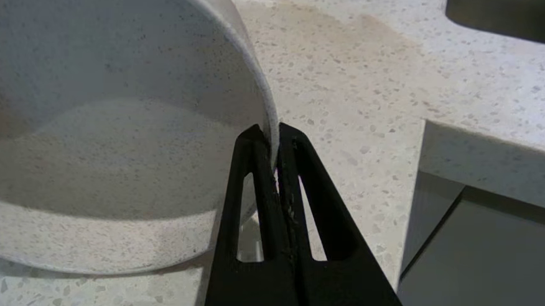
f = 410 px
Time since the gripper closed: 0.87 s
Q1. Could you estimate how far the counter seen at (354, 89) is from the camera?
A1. 23.6 centimetres

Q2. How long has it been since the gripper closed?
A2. It has been 0.87 s since the gripper closed.

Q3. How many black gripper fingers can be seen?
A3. There are two black gripper fingers.

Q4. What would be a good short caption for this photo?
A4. Black gripper pinching a pale bowl's rim

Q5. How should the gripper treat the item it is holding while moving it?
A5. Keep a firm grip on the rim and move it slowly so that it doesn't tip or slip.

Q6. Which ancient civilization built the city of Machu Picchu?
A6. The Inca built Machu Picchu.

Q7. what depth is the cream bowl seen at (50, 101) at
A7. 15.7 centimetres

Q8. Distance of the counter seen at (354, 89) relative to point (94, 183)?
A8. 14.9 centimetres

